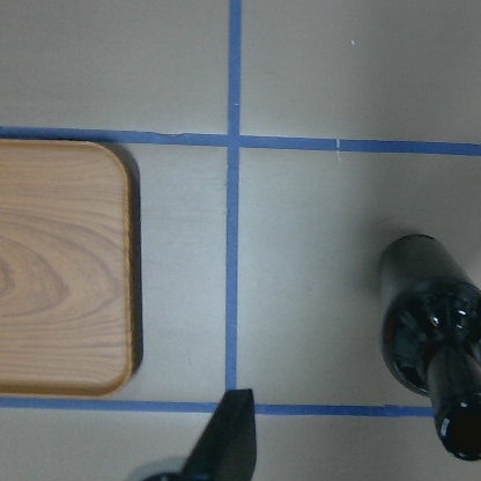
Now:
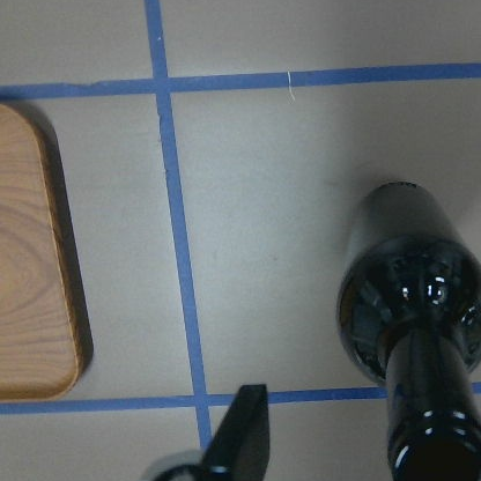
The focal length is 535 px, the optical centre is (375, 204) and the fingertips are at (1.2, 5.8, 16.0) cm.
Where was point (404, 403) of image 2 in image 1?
[444, 390]
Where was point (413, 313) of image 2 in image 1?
[443, 335]
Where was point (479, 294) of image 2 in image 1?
out of view
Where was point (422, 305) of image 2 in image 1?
[450, 330]
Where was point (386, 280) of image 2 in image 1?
[422, 311]
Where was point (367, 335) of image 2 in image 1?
[407, 351]
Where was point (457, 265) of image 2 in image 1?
[474, 302]
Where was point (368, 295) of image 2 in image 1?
[407, 321]
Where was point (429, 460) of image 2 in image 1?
[465, 426]
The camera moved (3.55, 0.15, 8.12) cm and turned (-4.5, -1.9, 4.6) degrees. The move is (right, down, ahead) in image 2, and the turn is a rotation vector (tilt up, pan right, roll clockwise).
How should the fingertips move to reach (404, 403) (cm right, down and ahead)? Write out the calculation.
In image 1: (444, 390)
Lens distortion: small
Without the rotation = (444, 390) rotated by (4.5, 1.9, -4.6) degrees = (473, 338)
Shift in x = 473 - 404 = 69 px
Pixels from centre = 473 - 375 = 98 px
Depth = (focal length * move right - pixels from centre * move ahead) / shift = (535 * 3.55 - 98 * 8.12) / 69 = (1899.25 - 795.76) / 69 = 1103.49 / 69 = 16.0 cm
Right of the camera = (x - centre x) * depth / focal length = (404 - 375) * 16.0 / 535 = 0.9 cm
Down from the camera = (y - centre y) * depth / focal length = (403 - 204) * 16.0 / 535 = 6.0 cm
Offset = (right, down, depth) - fingertips = (0.9, 6.0, 16.0) - (1.2, 5.8, 16.0) = (-0.3, 0.2, 0.0) cm
Between the fingers? yes
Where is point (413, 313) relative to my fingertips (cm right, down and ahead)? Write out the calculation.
In image 1: (443, 335)
Lens distortion: small
Without the rotation = (443, 335) rotated by (4.5, 1.9, -4.6) degrees = (468, 285)
Shift in x = 468 - 413 = 55 px
Pixels from centre = 468 - 375 = 93 px
Depth = (focal length * move right - pixels from centre * move ahead) / shift = (535 * 3.55 - 93 * 8.12) / 55 = (1899.25 - 755.16) / 55 = 1144.09 / 55 = 20.8 cm
Right of the camera = (x - centre x) * depth / focal length = (413 - 375) * 20.8 / 535 = 1.5 cm
Down from the camera = (y - centre y) * depth / focal length = (313 - 204) * 20.8 / 535 = 4.2 cm
Offset = (right, down, depth) - fingertips = (1.5, 4.2, 20.8) - (1.2, 5.8, 16.0) = (0.3, -1.6, 4.8) cm
Between the fingers? no
